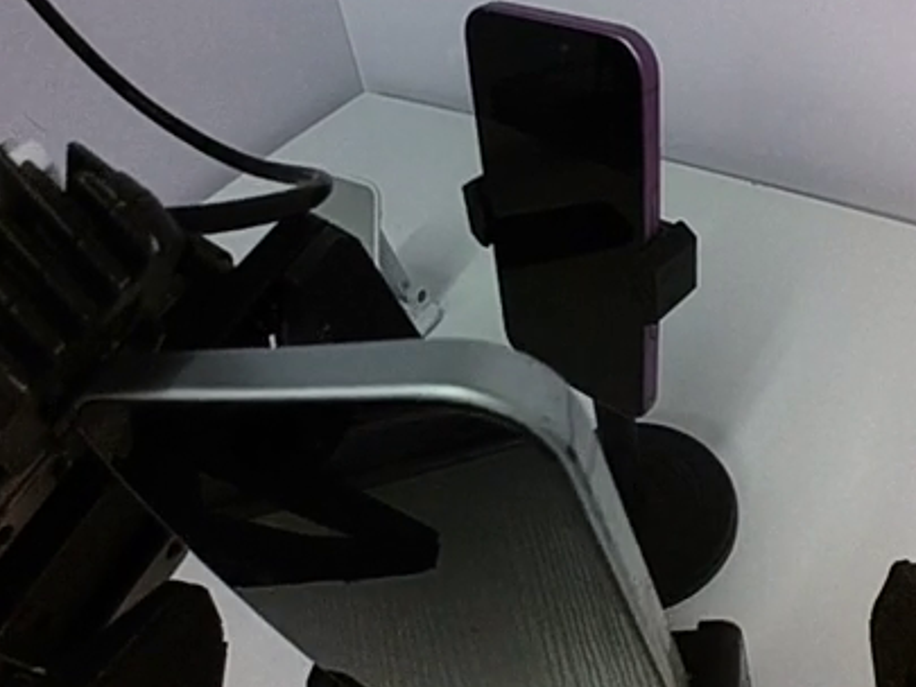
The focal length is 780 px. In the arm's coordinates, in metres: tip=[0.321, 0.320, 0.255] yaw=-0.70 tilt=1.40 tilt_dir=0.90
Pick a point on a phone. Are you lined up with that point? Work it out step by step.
Phone: pixel (564, 84)
Going straight down, the gripper lands: below the picture
Gap right in the picture ≈ 0.007 m
Gap up in the picture ≈ 0.163 m
Picture right, in the arm's axes = (cos(yaw), sin(yaw)) = (cos(-0.70), sin(-0.70)) = (0.765, -0.644)
Picture up, in the arm's axes = (-sin(yaw), cos(yaw)) = (0.644, 0.765)
Move = gap right * picture right + gap up * picture up = 0.007 * (0.765, -0.644) + 0.163 * (0.644, 0.765) = (0.110, 0.120) m
New position = tip + move = (0.321, 0.320) + (0.110, 0.120) = (0.431, 0.440) m
Distance to move = sqrt(0.110^2 + 0.120^2) = 0.163 m
Lined up (within 0.02 m)? 0.163 >= 0.02, so no
